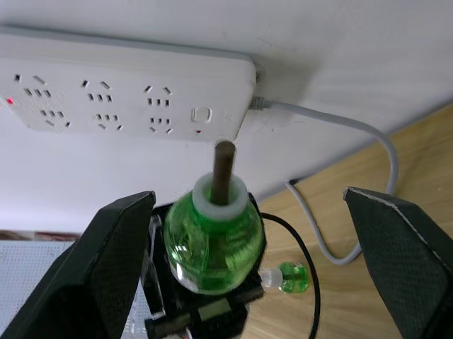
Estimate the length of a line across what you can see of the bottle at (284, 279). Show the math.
True size ~ 4.1 cm
Edges: (284, 262), (284, 292)
Size in pixels = 292 - 262 = 30 px
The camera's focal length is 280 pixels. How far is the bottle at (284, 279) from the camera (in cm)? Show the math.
Depth = focal length * true size / size in pixels = 280 * 4.1 / 30 = 38.3 cm
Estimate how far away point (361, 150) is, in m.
0.286
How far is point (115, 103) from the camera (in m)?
0.212
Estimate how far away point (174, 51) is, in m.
0.185
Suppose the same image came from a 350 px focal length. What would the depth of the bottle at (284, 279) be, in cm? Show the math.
Depth = focal length * true size / size in pixels = 350 * 4.1 / 30 = 47.8 cm
